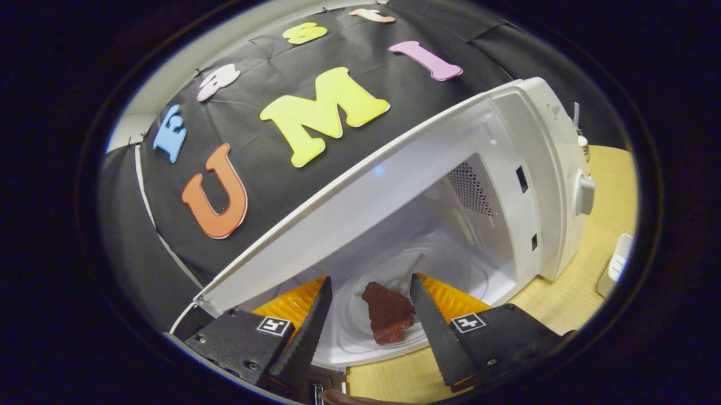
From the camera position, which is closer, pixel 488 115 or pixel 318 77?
pixel 488 115

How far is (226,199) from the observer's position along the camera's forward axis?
0.455 m

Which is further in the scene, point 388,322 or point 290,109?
point 290,109

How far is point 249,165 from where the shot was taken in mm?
470

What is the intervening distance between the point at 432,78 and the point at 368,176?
64.6 cm

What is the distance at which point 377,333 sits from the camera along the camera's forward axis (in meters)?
0.186

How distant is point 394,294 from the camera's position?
247mm

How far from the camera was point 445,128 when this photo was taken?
8.6cm

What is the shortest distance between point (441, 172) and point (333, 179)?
1.414 feet

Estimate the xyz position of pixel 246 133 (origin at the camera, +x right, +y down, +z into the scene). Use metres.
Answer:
(-0.386, -0.279, 0.458)

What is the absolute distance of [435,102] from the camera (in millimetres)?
457

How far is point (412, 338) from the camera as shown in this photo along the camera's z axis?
157mm

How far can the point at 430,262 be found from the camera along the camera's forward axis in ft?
0.887

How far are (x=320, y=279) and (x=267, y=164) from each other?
1.572ft

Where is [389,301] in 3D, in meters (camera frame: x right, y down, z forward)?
(0.041, 0.165, 0.236)

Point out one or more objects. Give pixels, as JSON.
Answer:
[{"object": "white microwave", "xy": [557, 185]}, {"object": "glass turntable", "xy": [450, 270]}]

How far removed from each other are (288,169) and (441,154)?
0.486 m

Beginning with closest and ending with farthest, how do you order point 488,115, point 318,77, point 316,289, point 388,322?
1. point 488,115
2. point 316,289
3. point 388,322
4. point 318,77
